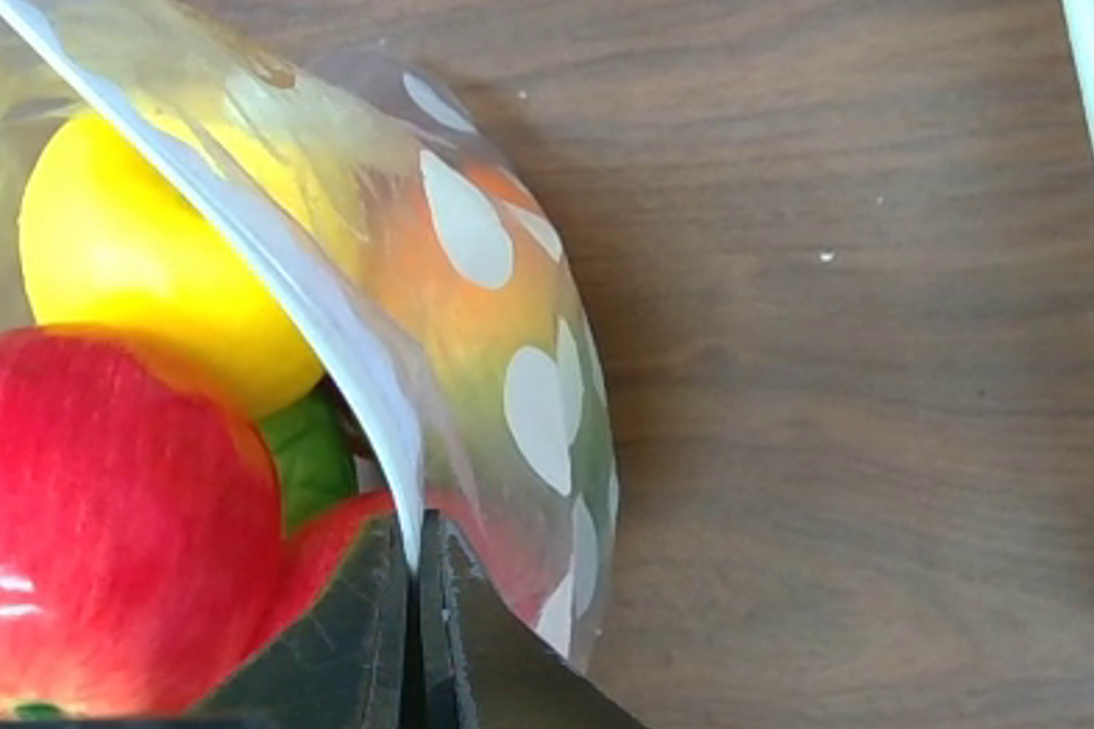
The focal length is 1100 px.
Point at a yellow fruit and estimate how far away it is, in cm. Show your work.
Location: (121, 254)
Edges: (30, 178), (266, 414)
Apparent span = sqrt((266 - 30)^2 + (414 - 178)^2) = 334 px
Real span: about 6.6 cm
Distance from the camera = focal length * real span / apparent span = 1100 * 6.6 / 334 = 21.7 cm
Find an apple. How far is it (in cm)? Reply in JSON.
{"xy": [65, 546], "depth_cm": 18.0}
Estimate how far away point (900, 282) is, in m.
0.312
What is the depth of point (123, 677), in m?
0.187
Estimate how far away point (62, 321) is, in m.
0.223
